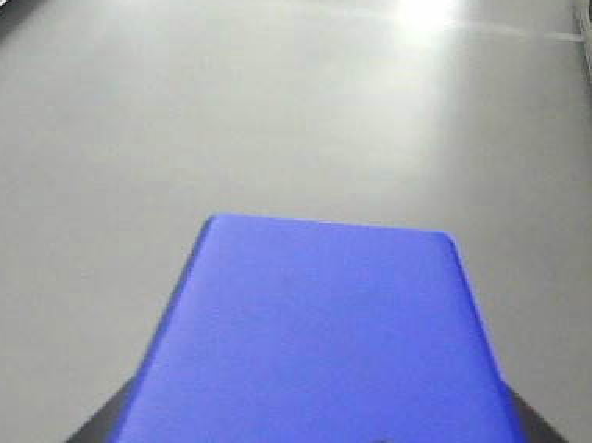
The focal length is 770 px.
I need the depth offset of point [172, 247] relative to point [244, 356], please. A rough figure will do. Answer in a sentence.
Answer:
The difference in camera distance, point [172, 247] minus point [244, 356], is 1.6 m.
Point [480, 55] is how far from the camera? A rough figure will do. Answer in a sentence.
Answer:
The camera is separated from point [480, 55] by 2.5 m.
Between point [480, 55] and point [172, 247], how far is it? A rough figure will do. Answer in a sentence.
Answer:
The distance of point [172, 247] from point [480, 55] is about 1.3 m.
Tell me how far into the scene point [33, 314] sits, measured from the camera. A rough figure will do. Answer in a sentence.
Answer:
The range from the camera to point [33, 314] is 1.5 m.
Work out whether point [271, 429] or point [517, 92] is the more distant one. Answer in a sentence.
Answer:
Of point [271, 429] and point [517, 92], the one with the larger depth is point [517, 92].
What's the camera's distance to point [403, 95]? A rough figure will do. Answer in a sentence.
Answer:
The z-distance from the camera to point [403, 95] is 2.2 m.
What's the distance between point [244, 356] and point [517, 92]? A rough figure will do. Answer in a sentence.
Answer:
As the crow flies, point [244, 356] to point [517, 92] is 2.3 m.
